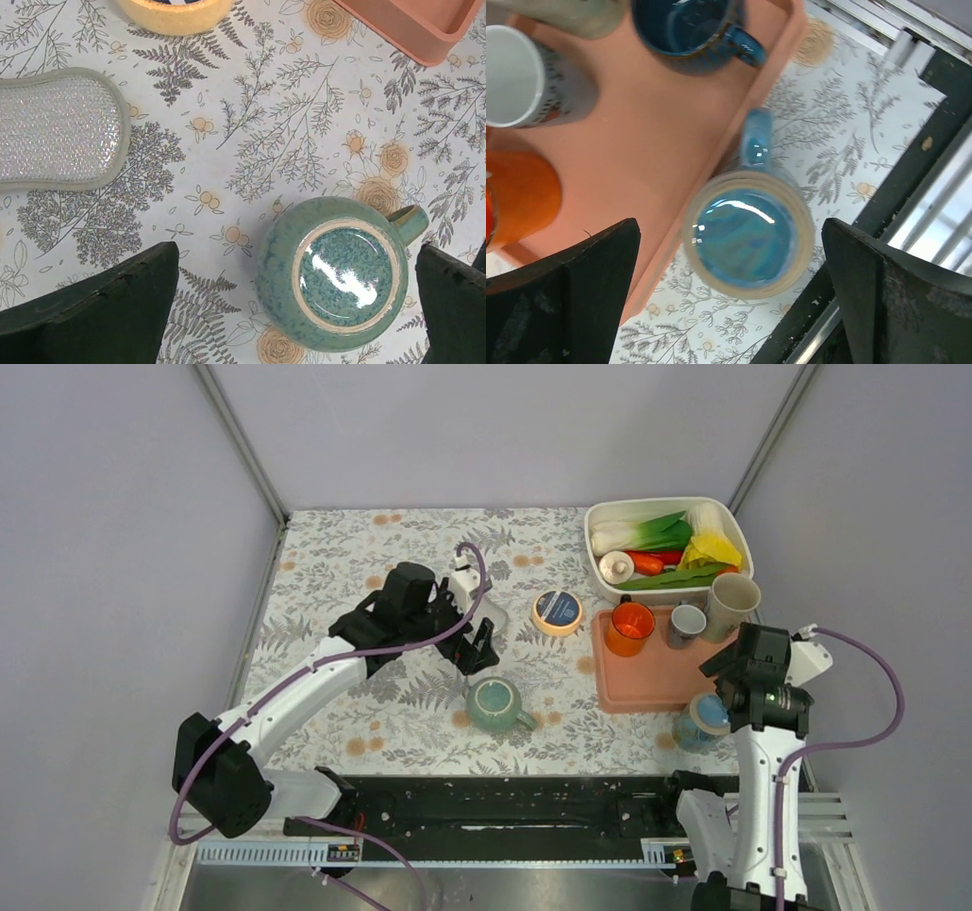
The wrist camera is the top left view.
What is the remaining forward travel for the fingers to reach the sponge at (11, 136)? -> About 13.7 cm.
Relative to where the hand is now, is the sponge at (11, 136) left or right? -> Left.
